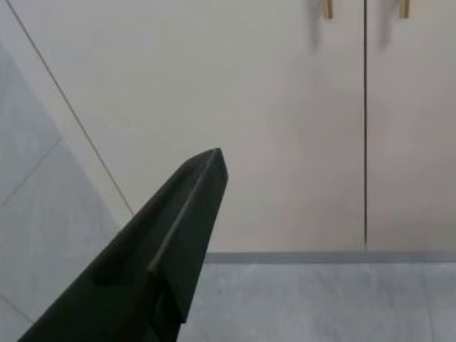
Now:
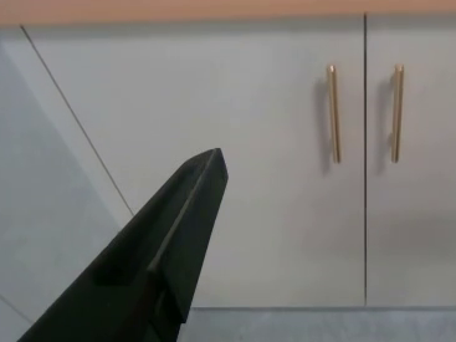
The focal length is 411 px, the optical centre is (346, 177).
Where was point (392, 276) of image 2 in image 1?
[397, 208]
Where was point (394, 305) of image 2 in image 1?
[399, 249]
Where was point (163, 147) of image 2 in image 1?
[105, 4]
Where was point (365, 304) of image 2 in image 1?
[365, 248]
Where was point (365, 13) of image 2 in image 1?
out of view
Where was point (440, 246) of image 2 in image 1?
out of view
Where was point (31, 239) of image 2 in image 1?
out of view
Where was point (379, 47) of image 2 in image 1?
out of view
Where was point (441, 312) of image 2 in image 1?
[453, 265]
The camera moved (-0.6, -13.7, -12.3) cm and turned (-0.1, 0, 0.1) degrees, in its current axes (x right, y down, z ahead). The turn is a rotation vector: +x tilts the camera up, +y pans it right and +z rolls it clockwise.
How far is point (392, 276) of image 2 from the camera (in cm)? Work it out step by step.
Same point in image 1: (397, 208)
Lens distortion: small
Without the rotation = (397, 208) rotated by (0.1, 0, -0.1) degrees = (397, 207)
Shift in y = 207 - 276 = -69 px
Pixels from centre = 207 - 177 = 30 px
Depth = (focal length * move down - pixels from centre * move ahead) / shift = (411 * (-13.7) - 30 * (-12.3)) / (-69) = (-5630.7 - (-369)) / (-69) = -5261.7 / (-69) = 76.3 cm
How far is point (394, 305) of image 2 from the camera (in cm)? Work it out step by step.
Same point in image 1: (399, 249)
Lens distortion: small
Without the rotation = (399, 249) rotated by (0.1, 0, -0.1) degrees = (399, 248)
Shift in y = 248 - 305 = -57 px
Pixels from centre = 248 - 177 = 71 px
Depth = (focal length * move down - pixels from centre * move ahead) / shift = (411 * (-13.7) - 71 * (-12.3)) / (-57) = (-5630.7 - (-873.3)) / (-57) = -4757.4 / (-57) = 83.5 cm
